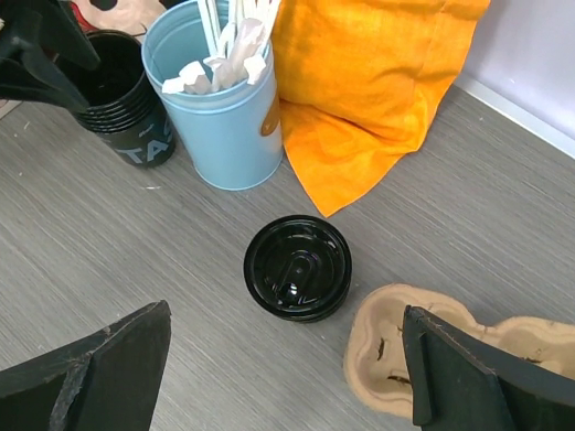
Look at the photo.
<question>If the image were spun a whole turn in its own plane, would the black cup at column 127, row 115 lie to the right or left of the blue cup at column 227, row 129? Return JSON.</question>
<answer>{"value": "left"}</answer>
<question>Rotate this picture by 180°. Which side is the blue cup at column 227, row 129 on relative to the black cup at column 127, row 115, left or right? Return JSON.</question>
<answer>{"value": "left"}</answer>
